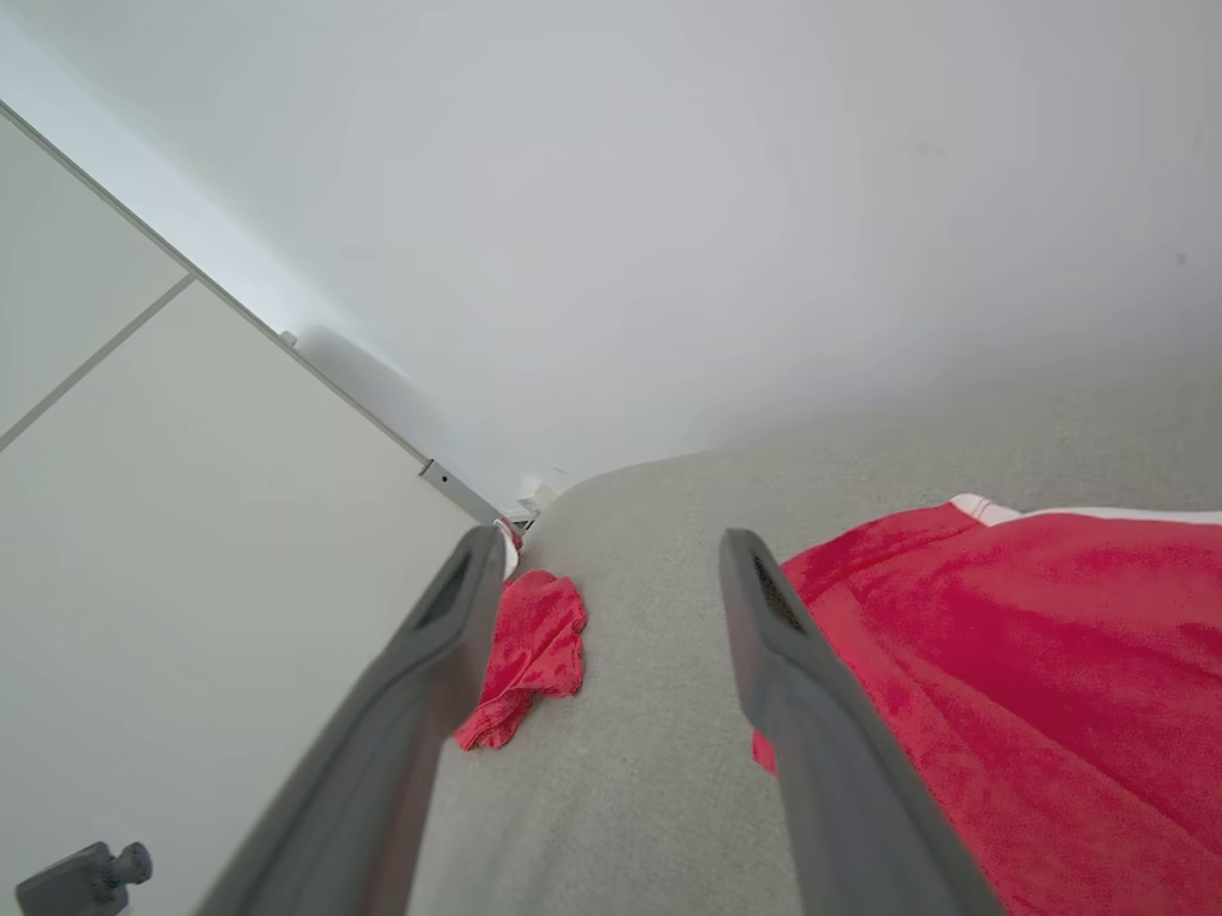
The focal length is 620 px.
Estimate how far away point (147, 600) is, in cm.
76.2
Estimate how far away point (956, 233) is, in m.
0.520
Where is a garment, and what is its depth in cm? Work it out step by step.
Location: (535, 663)
Endpoints: (507, 740), (561, 578)
Span in the image = sqrt((561 - 507)^2 + (740 - 578)^2) = 171 px
Real span ≈ 13.6 cm
Distance = focal length * real span / span in the image = 620 * 13.6 / 171 = 49.3 cm
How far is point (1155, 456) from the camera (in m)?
0.298
